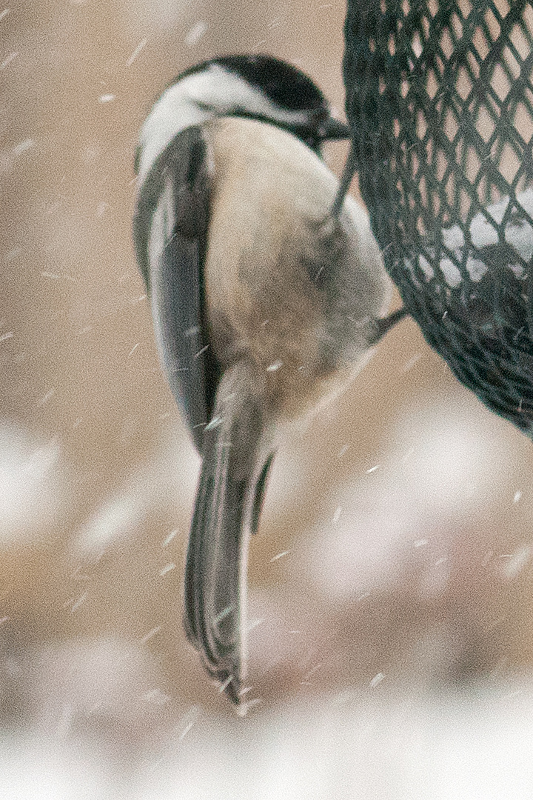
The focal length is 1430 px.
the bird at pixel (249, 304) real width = 44 mm.
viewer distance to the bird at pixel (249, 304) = 262 mm.
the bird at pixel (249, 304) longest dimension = 121 mm.
